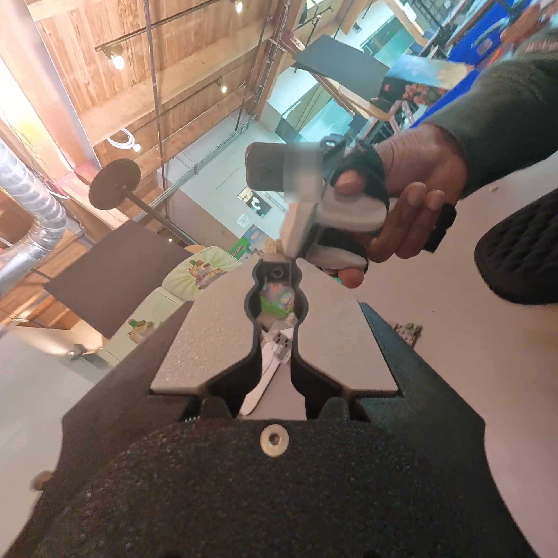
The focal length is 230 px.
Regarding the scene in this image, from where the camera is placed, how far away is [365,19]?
4931 mm

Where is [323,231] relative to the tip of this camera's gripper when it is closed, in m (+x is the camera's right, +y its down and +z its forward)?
(0.038, -0.030, 0.048)

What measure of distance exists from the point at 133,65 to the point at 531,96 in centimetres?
419.4

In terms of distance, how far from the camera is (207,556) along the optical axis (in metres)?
0.04

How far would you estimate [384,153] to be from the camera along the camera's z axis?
16.9 centimetres

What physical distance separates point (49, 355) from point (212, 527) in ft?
17.14

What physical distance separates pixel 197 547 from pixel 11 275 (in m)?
3.77

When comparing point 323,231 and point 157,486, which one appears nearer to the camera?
point 157,486

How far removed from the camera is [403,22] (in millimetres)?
4335

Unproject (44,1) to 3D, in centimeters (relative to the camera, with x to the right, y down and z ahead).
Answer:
(-170.5, -202.0, 170.1)

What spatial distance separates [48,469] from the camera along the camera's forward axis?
10.870 ft

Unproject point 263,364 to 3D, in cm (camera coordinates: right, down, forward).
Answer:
(-4.0, 21.7, 59.6)

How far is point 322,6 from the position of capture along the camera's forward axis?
4602 mm

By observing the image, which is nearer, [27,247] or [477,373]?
[477,373]

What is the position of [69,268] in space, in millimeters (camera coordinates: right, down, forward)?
(-560, -27, 626)

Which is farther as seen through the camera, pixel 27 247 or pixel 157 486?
pixel 27 247

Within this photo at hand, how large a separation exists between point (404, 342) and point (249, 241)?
2.315 feet

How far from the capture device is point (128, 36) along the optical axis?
2.52 m

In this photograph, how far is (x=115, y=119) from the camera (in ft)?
9.48

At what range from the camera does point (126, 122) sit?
2954 mm

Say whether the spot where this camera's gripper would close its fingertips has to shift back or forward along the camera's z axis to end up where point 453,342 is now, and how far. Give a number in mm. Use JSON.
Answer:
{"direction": "forward", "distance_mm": 96}

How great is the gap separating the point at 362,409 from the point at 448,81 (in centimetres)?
117.7

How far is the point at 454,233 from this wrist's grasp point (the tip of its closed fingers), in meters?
0.34

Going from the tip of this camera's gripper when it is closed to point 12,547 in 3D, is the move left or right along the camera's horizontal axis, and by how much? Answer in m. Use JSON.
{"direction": "left", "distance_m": 0.043}

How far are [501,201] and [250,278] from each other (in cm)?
39.1

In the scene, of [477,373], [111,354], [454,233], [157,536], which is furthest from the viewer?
[111,354]

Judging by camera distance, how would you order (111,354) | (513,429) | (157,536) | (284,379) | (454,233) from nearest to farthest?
(157,536) → (513,429) → (454,233) → (284,379) → (111,354)
